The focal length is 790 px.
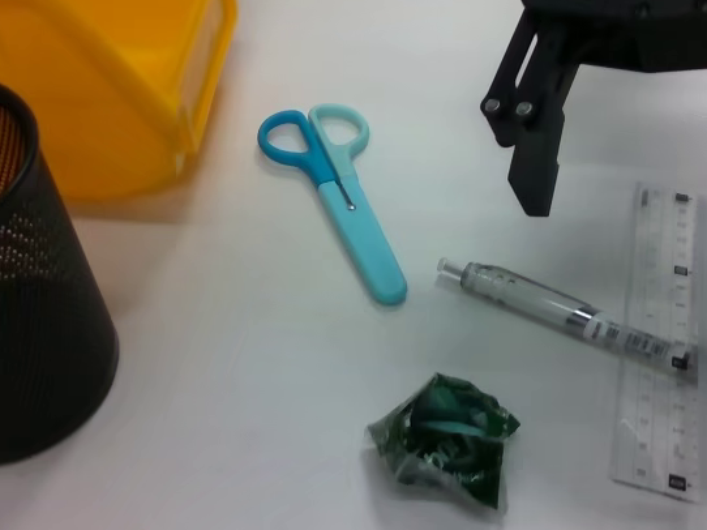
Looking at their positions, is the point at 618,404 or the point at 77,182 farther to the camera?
the point at 77,182

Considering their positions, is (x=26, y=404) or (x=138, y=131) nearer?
(x=26, y=404)

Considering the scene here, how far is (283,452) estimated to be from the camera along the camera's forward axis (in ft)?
0.900

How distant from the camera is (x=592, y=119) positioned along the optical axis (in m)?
0.393

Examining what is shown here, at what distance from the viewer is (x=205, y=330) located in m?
0.310

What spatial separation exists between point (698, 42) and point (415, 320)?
0.140 m

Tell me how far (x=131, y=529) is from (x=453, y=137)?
0.230 meters

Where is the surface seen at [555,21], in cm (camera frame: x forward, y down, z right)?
(24.7, -7.4, 6.2)

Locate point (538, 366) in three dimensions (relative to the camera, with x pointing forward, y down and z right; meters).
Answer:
(0.298, 0.038, 0.069)

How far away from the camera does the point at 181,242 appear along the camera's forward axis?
13.44 inches

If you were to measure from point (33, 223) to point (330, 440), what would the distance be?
0.123 metres

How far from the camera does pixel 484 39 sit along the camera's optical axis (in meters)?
0.440

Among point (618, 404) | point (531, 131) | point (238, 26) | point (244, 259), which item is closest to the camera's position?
point (531, 131)

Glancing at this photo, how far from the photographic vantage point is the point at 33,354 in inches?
9.71

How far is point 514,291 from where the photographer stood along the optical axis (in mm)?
309

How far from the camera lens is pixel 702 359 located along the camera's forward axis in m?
0.295

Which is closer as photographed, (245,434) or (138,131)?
(245,434)

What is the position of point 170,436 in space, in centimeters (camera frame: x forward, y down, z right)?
(27.9, 6.1, -6.5)

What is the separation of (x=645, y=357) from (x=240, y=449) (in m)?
0.151

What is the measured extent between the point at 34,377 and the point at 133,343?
0.184ft

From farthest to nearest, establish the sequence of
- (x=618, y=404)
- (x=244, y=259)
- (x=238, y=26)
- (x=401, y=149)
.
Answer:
(x=238, y=26) > (x=401, y=149) > (x=244, y=259) > (x=618, y=404)

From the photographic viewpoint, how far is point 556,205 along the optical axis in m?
0.354

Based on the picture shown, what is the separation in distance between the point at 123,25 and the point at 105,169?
0.377 feet
